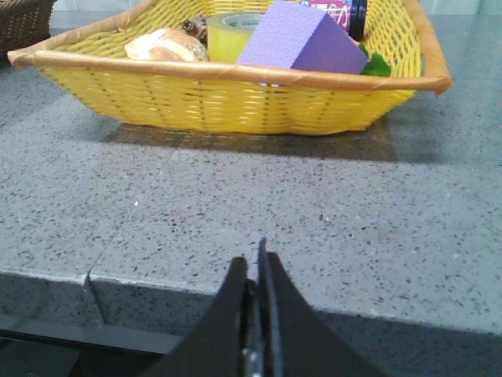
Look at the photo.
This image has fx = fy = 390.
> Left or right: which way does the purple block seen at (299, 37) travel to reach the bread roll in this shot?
left
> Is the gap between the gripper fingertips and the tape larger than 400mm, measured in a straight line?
no
